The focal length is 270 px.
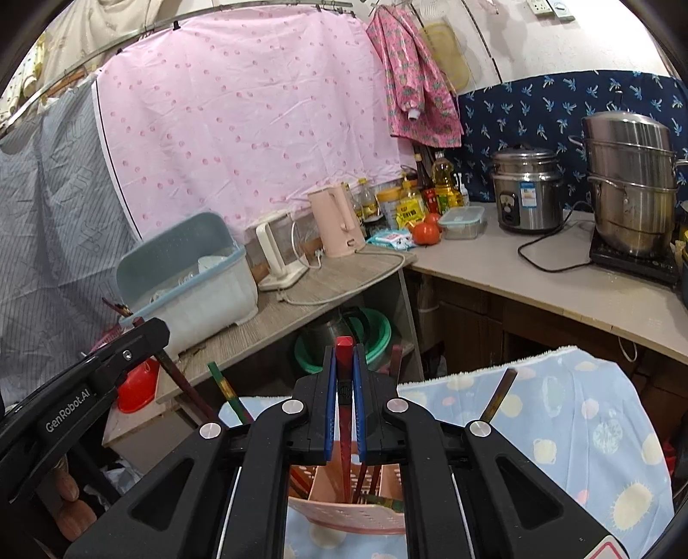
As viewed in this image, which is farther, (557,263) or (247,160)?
(247,160)

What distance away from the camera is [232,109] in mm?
708

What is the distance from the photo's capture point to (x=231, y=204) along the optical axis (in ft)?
2.634

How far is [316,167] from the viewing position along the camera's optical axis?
0.944 meters

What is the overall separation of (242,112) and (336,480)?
1.025 metres

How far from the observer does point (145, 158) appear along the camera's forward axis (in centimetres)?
61.1

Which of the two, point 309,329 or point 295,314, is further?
point 309,329

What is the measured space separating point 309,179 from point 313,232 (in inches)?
8.27

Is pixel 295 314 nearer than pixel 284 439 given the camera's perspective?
No

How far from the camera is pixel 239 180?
805 mm

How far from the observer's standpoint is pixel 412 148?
42.41 inches

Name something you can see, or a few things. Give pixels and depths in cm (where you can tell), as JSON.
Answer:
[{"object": "pale blue patterned cloth", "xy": [581, 409]}, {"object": "red chopstick", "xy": [345, 430]}, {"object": "holder", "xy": [344, 518], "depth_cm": 18.9}]

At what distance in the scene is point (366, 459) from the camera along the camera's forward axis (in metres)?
0.063

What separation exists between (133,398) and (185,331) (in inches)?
13.03

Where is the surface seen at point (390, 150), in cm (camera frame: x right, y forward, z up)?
(20.1, 109.0, 63.1)

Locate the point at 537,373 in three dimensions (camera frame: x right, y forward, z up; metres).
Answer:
(0.296, 0.320, -0.131)

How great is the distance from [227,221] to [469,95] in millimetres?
1077

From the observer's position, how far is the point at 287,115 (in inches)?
32.46
